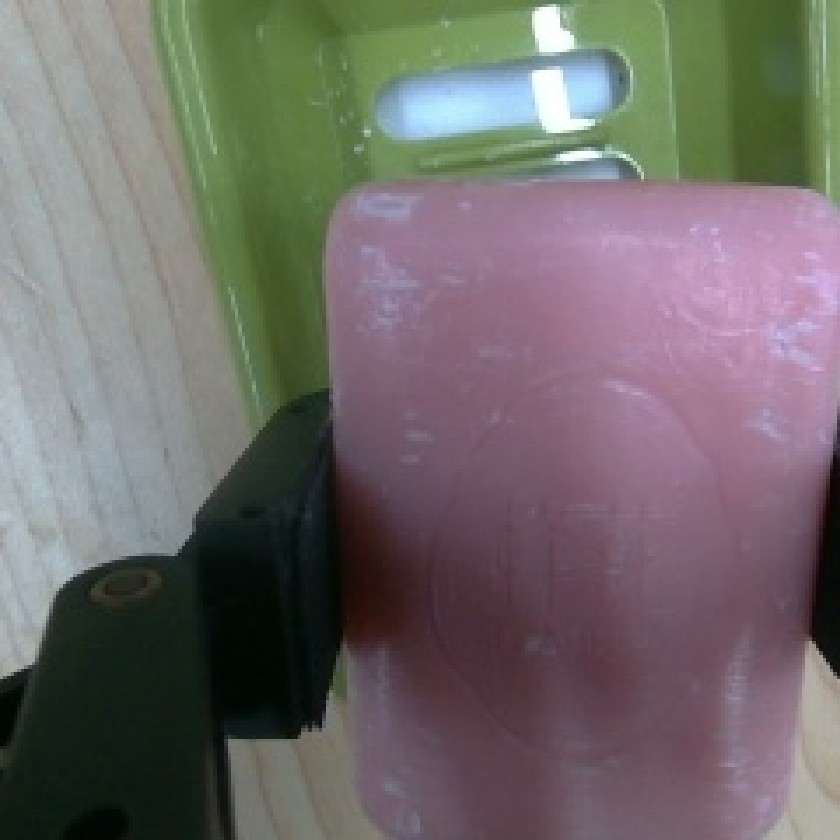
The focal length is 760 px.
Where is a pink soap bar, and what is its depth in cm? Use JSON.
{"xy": [589, 327], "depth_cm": 6.9}
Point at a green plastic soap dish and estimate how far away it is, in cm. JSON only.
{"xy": [337, 96], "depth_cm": 12.6}
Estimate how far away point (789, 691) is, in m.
0.08
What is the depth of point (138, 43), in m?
0.12
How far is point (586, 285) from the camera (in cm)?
6.8
